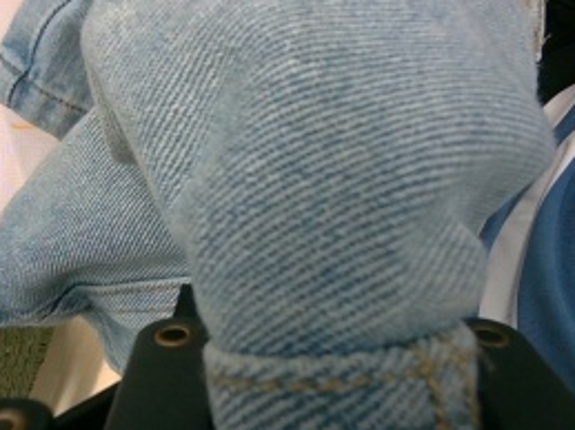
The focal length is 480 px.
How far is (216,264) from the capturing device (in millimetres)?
64

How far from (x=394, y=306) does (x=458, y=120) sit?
2.6cm

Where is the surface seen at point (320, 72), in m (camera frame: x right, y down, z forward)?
(0.004, -0.019, 0.064)

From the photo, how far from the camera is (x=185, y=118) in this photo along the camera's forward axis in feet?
0.238

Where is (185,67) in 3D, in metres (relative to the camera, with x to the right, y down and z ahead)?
(-0.016, -0.023, 0.073)

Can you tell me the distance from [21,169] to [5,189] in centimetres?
1.7

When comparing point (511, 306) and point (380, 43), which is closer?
point (380, 43)

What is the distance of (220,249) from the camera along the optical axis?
2.50 inches

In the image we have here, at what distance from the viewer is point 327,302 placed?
0.061 metres

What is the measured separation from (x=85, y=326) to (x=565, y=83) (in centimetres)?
37.3

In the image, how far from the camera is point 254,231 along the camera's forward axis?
0.062 meters

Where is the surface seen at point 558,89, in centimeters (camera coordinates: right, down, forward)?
(19.1, -8.9, 35.2)

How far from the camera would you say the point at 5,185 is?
308 millimetres

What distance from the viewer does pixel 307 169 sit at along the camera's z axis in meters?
0.062

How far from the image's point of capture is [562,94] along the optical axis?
1.133 ft

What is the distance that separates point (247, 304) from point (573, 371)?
0.278m

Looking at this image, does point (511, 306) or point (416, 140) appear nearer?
point (416, 140)

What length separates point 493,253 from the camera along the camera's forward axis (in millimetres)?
305

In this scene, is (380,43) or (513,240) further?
(513,240)

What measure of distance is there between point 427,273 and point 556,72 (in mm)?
355

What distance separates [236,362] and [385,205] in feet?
0.092
